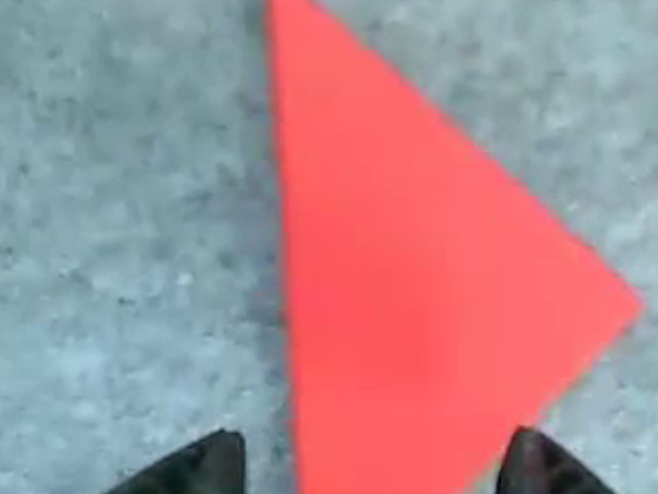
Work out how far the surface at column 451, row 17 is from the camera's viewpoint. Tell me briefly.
Estimated at 14.5 cm.
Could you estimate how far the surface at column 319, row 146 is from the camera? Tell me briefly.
Looks like 14.6 cm.
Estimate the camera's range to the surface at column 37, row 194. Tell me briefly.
15.3 cm from the camera.
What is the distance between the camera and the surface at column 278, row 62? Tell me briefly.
Close to 14.5 cm.
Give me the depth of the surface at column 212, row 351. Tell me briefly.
Looks like 15.3 cm.
